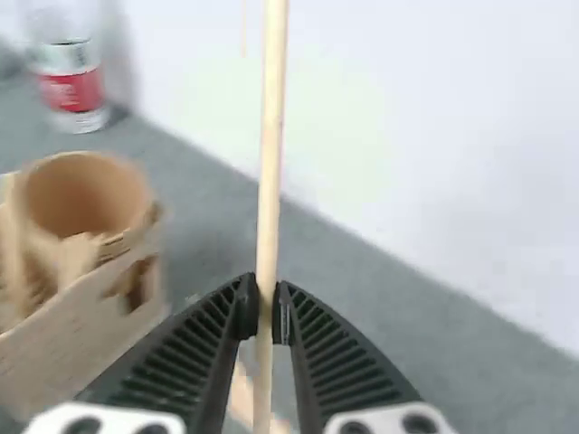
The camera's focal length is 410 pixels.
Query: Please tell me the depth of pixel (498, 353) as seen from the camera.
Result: about 441 mm
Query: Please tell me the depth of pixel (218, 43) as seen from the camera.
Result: about 427 mm
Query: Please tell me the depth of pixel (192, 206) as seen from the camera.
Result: about 478 mm
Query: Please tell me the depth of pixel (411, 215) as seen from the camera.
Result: about 469 mm
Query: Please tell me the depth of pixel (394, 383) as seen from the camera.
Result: about 86 mm
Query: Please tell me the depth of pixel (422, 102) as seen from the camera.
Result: about 377 mm
